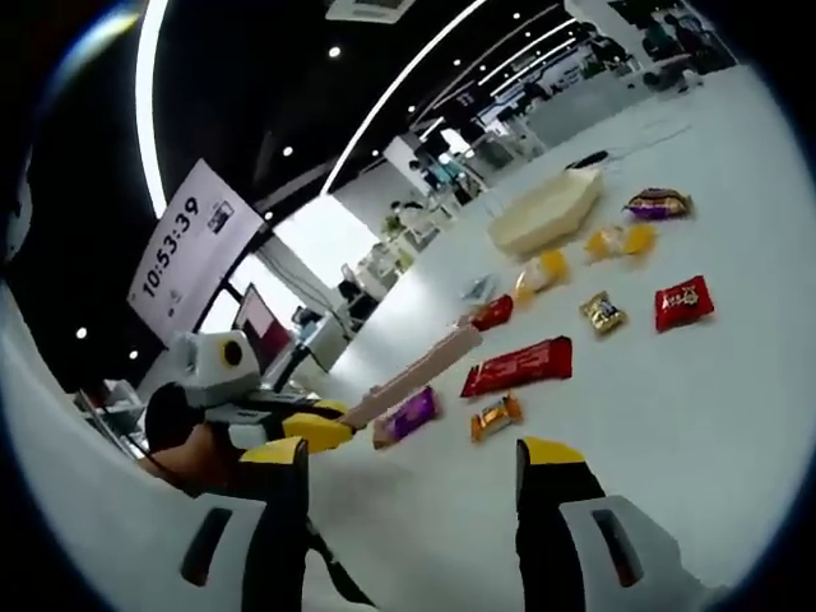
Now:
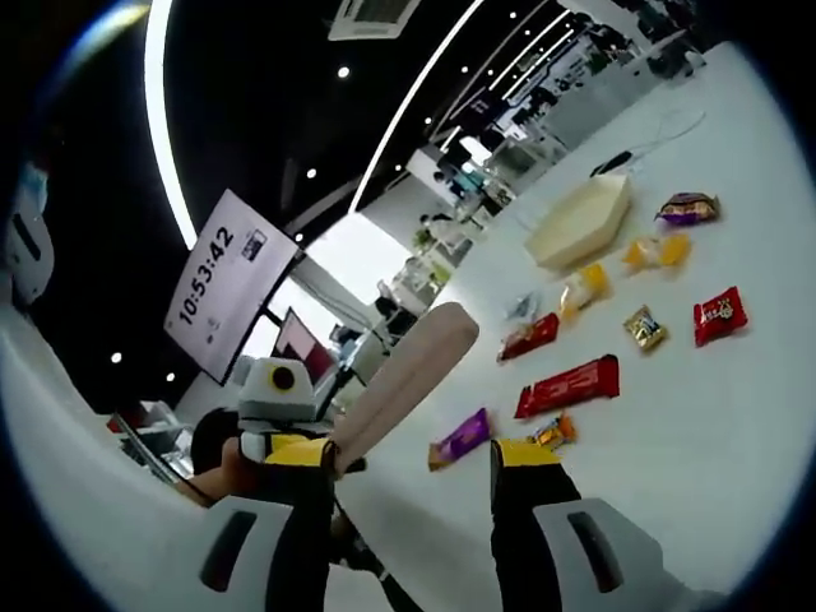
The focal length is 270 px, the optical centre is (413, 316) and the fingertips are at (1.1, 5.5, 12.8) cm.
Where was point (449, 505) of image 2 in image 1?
[396, 486]
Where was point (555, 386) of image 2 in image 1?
[503, 366]
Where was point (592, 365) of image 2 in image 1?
[543, 345]
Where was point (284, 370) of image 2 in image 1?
[234, 344]
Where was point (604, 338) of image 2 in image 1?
[559, 321]
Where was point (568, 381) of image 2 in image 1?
[517, 361]
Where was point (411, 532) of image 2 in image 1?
[355, 512]
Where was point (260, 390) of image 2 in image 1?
[212, 366]
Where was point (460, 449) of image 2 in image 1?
[405, 427]
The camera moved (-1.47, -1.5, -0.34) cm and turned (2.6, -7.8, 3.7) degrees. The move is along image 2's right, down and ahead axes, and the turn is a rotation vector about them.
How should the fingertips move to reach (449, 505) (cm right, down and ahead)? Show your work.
In image 1: (396, 486)
Lens distortion: too large to triangulate
Depth by eye ≈ 20.0 cm
Right of the camera ≈ 3.3 cm
Down from the camera ≈ 17.2 cm
From the fingertips = (right, down, depth) - fingertips = (3.3, 17.2, 20.0) - (1.1, 5.5, 12.8) = (2.2, 11.7, 7.2) cm
Between the fingers? no
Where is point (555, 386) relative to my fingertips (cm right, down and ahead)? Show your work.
In image 1: (503, 366)
Lens distortion: too large to triangulate
Depth by eye ≈ 19.2 cm
Right of the camera ≈ 11.5 cm
Down from the camera ≈ 5.7 cm
From the fingertips = (right, down, depth) - fingertips = (11.5, 5.7, 19.2) - (1.1, 5.5, 12.8) = (10.4, 0.2, 6.4) cm
Between the fingers? no
